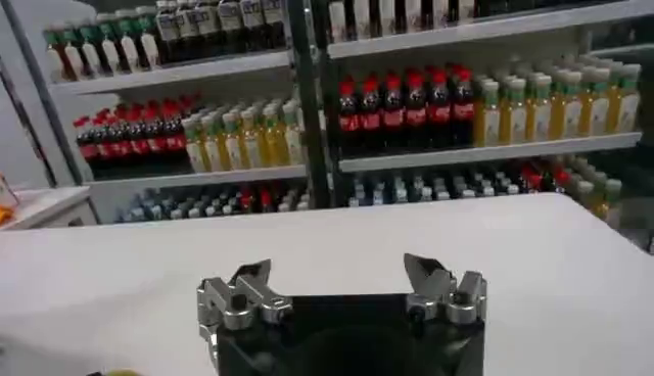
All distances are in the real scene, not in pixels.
est. distance pixel (591, 60) to pixel (401, 161)	69.5 cm.
est. distance pixel (546, 271) to pixel (189, 344)	42.4 cm.
pixel (263, 24) z distance from camera	105.4 cm.
camera range to pixel (189, 344)	36.9 cm.
further back: pixel (546, 271) or pixel (401, 161)	Pixel (401, 161).
camera depth of pixel (591, 60)	107.5 cm.
farther one between pixel (515, 156) and pixel (42, 72)	Pixel (42, 72).
